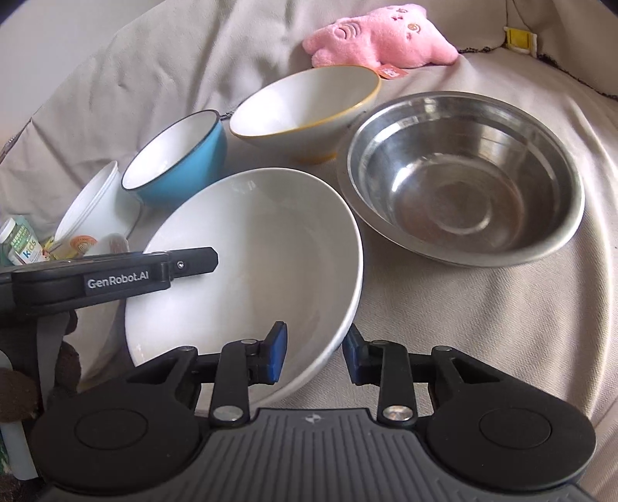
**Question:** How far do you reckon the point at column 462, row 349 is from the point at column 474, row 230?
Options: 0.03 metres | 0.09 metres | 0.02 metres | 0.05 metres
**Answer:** 0.09 metres

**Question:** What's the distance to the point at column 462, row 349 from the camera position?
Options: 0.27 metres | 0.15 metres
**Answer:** 0.15 metres

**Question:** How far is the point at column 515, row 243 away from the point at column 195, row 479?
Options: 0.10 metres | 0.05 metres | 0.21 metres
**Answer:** 0.21 metres

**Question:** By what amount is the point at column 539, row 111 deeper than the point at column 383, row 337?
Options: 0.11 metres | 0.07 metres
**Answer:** 0.07 metres

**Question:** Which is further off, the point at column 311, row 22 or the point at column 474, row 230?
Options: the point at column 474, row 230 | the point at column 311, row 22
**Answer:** the point at column 311, row 22

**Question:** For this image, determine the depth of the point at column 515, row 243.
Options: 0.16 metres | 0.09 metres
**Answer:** 0.16 metres

